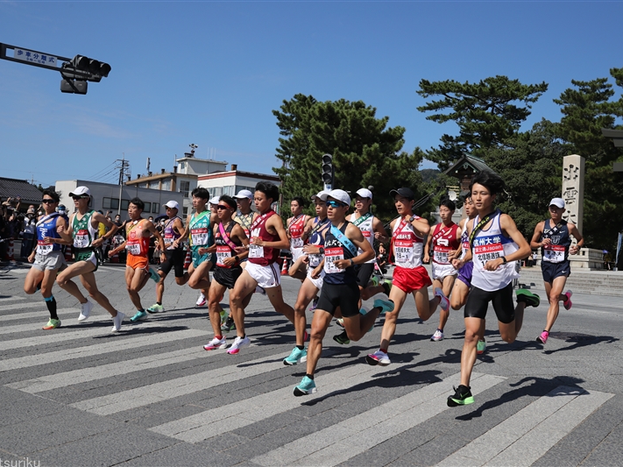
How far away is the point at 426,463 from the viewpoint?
12.7ft

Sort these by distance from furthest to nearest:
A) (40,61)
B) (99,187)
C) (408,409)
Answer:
(99,187) → (40,61) → (408,409)

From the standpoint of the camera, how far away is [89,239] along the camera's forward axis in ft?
29.8

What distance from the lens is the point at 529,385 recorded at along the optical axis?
590 centimetres

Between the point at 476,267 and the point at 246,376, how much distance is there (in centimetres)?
262

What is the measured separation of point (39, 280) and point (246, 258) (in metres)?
3.59

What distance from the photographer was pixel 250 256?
7.22 m

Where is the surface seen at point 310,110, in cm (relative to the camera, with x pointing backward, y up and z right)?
(-3994, 829, -6)

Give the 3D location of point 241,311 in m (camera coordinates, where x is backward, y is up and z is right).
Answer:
(-7.15, -0.94, -0.85)

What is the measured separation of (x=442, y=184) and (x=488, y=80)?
10.1 m

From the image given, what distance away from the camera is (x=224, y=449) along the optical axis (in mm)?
4131

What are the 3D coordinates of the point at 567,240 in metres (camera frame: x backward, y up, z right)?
(-8.80, -0.10, 3.83)

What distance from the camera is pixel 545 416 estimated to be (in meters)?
4.89

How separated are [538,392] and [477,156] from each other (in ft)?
145

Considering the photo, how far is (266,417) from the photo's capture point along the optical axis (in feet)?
15.8

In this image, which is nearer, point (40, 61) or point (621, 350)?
point (621, 350)

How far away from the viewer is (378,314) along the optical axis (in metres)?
6.21

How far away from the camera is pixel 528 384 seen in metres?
5.97

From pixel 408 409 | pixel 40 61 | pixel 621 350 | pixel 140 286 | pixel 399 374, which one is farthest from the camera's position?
pixel 40 61

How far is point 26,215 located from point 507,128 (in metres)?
38.4

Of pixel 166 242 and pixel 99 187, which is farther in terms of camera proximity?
pixel 99 187

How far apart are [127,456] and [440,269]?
5994mm

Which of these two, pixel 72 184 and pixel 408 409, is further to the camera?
pixel 72 184
